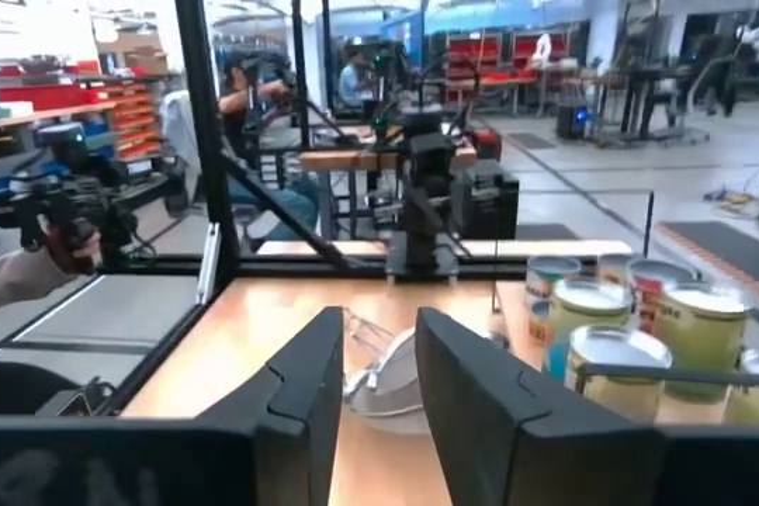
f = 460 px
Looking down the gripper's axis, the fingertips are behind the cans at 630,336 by 222 millimetres.
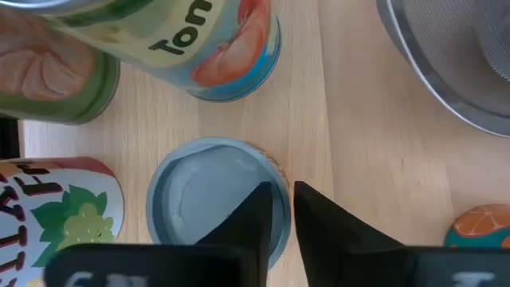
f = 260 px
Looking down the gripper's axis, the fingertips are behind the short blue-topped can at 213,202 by 13 millimetres.
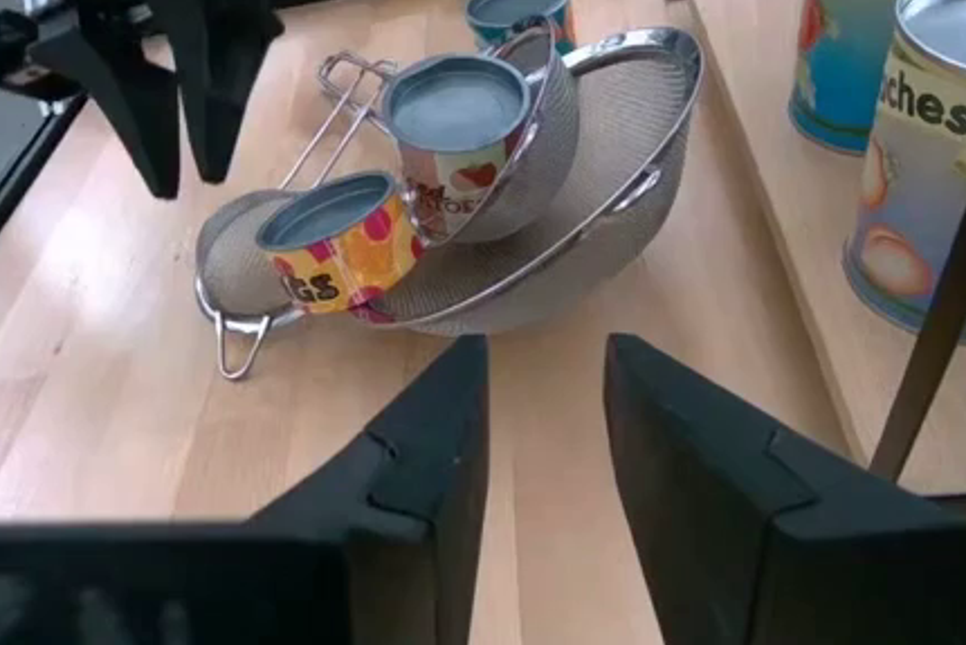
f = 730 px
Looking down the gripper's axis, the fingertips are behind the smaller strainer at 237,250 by 233 millimetres.
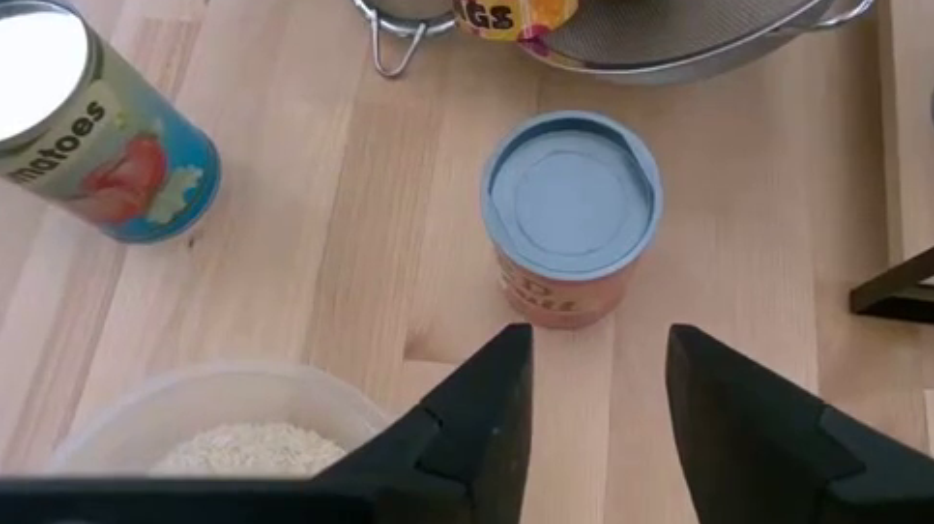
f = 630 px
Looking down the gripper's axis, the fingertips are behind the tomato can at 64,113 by 125 millimetres.
